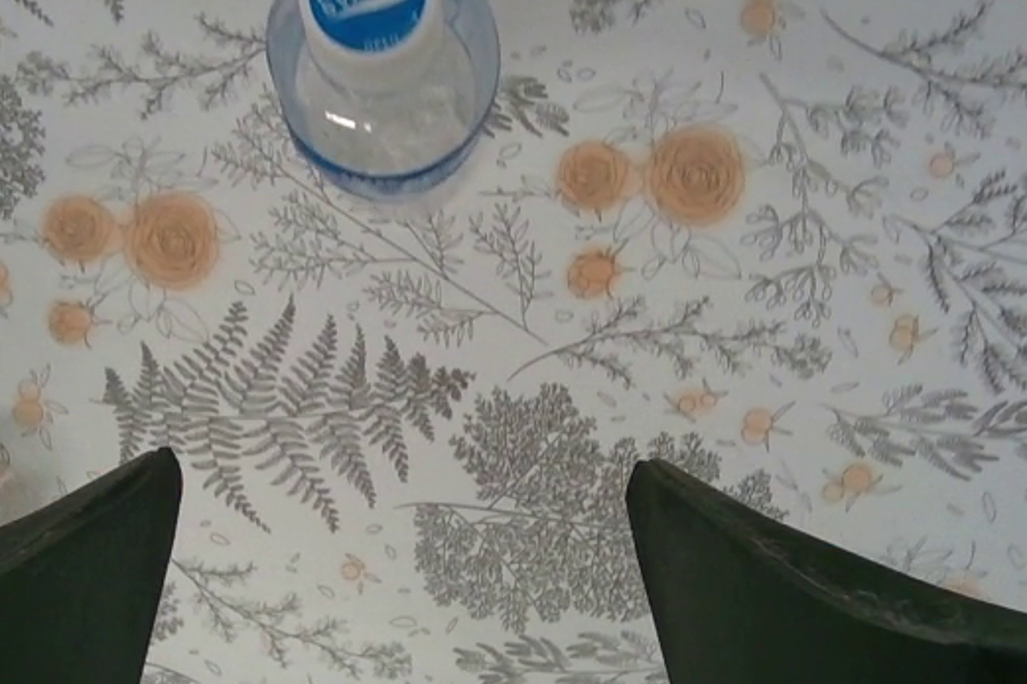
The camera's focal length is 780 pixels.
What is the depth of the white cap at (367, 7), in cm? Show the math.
Physical span: about 2.9 cm
Edges: (300, 7), (440, 7)
Apparent span = 440 - 300 = 140 px
Distance = focal length * physical span / apparent span = 780 * 2.9 / 140 = 16.2 cm
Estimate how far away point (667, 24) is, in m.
0.306
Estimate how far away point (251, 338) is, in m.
0.328
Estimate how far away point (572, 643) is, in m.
0.334
